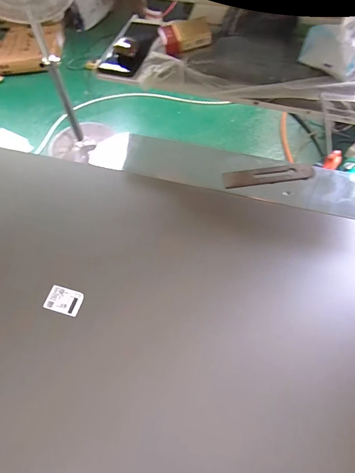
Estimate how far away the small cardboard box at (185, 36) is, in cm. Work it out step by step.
Endpoints: (162, 43), (209, 27)
Physical size ≈ 9.5 cm
Size in pixels = sqrt((209 - 162)^2 + (43 - 27)^2) = 50 px
Focal length ≈ 330 px
Distance from the camera = focal length * physical size / size in pixels = 330 * 9.5 / 50 = 62.7 cm
